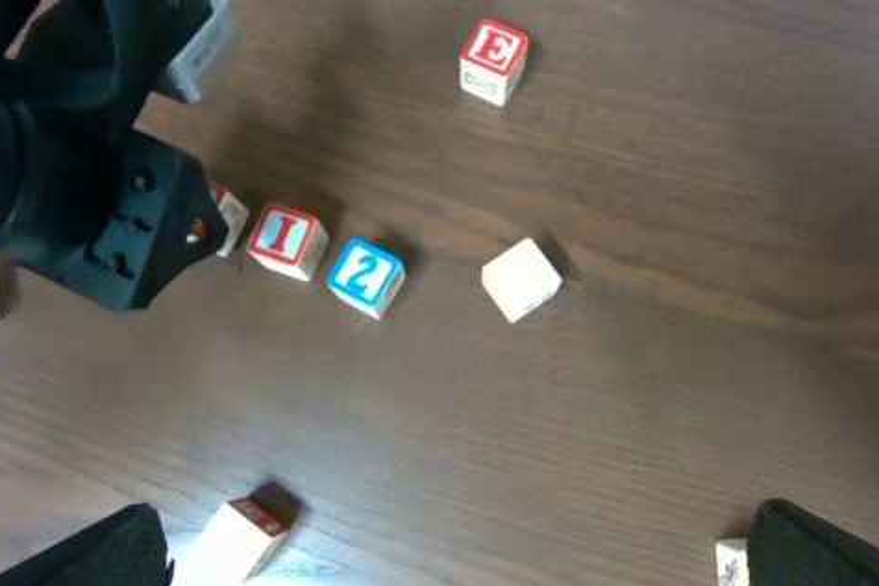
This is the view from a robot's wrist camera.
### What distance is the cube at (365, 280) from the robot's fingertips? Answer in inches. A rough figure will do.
roughly 9in

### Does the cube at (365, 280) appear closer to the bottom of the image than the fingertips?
no

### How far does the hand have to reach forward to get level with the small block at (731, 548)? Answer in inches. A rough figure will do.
roughly 6in

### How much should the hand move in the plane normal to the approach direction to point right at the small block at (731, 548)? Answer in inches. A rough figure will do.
right 5in, down 6in

